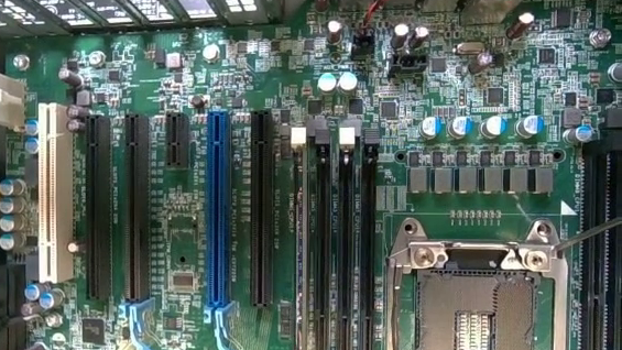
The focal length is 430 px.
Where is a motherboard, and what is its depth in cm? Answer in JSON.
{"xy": [251, 197], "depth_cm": 20.3}
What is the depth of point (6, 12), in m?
0.195
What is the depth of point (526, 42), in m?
0.189
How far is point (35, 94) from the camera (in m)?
0.221
